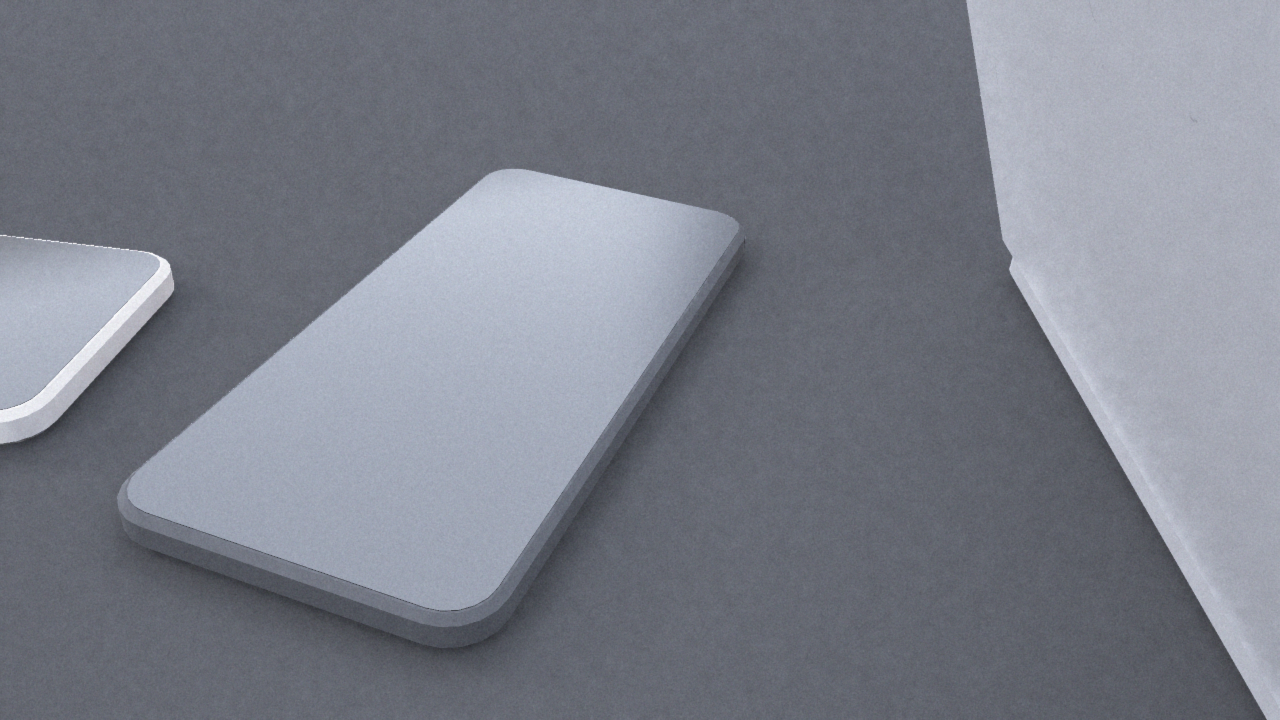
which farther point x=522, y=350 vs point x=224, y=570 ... point x=522, y=350
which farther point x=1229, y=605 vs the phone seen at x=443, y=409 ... the phone seen at x=443, y=409
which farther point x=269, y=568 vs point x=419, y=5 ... point x=419, y=5
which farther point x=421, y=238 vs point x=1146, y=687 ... point x=421, y=238
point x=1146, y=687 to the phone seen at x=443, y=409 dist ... 138 mm
